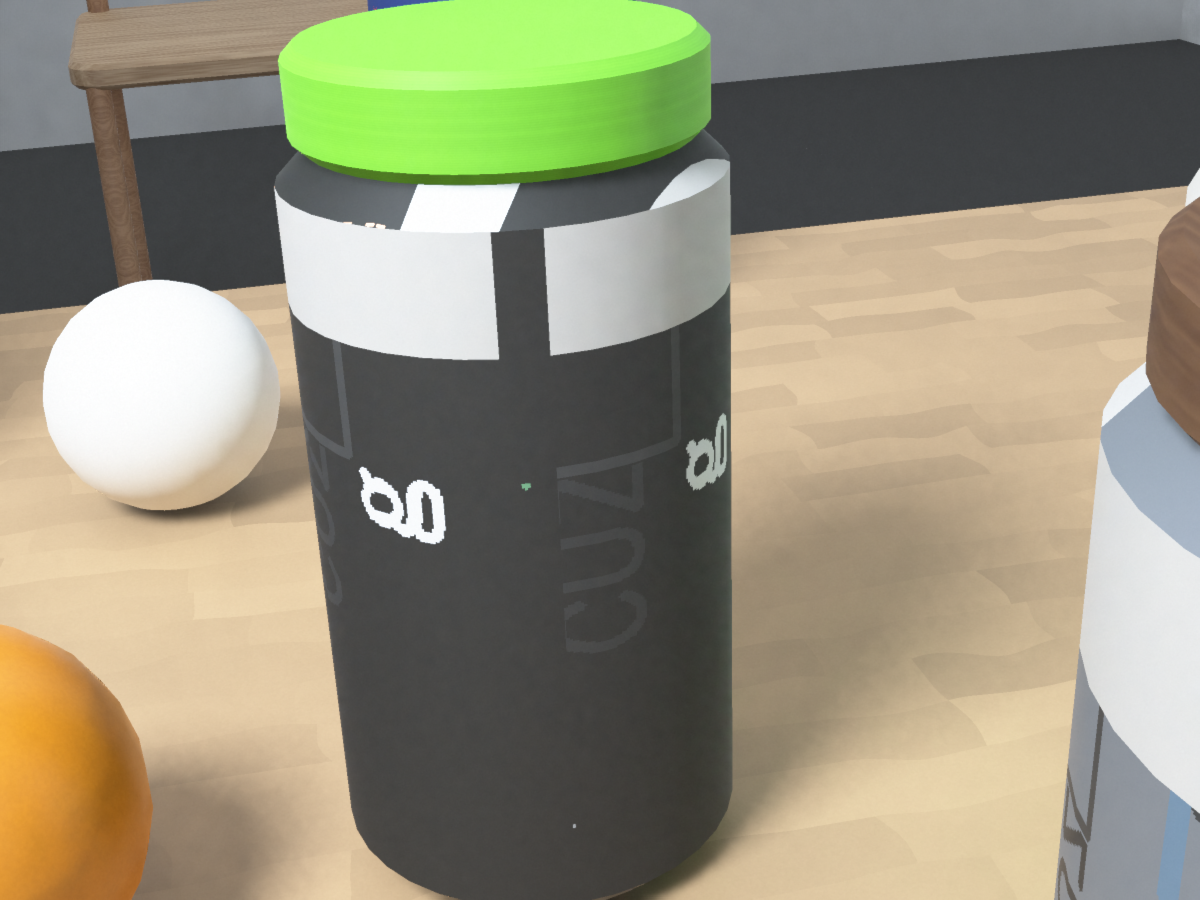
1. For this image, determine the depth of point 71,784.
Looks like 230mm.
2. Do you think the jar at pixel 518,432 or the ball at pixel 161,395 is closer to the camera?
Going with the jar.
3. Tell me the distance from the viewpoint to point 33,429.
457mm from the camera.
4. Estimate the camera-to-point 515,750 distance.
The camera is 245mm from point 515,750.
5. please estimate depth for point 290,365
Its depth is about 495mm.
